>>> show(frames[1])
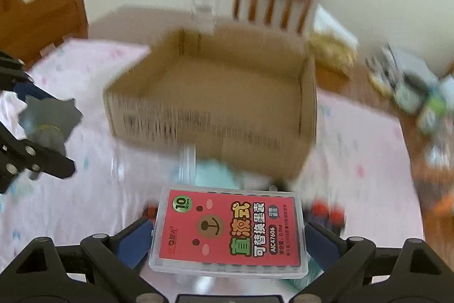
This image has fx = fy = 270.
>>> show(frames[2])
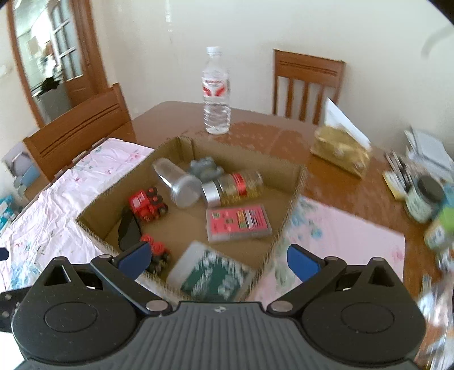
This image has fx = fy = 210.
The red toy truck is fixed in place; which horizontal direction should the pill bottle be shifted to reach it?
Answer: left
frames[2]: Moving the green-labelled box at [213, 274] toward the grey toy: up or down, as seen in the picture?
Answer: up
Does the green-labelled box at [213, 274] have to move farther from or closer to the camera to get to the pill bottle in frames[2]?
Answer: farther
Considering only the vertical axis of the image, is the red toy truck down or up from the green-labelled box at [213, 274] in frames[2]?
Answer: up
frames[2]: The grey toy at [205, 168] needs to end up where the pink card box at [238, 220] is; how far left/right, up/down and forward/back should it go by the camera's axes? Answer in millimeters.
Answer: right 49 millimetres, down 80 millimetres and back 55 millimetres
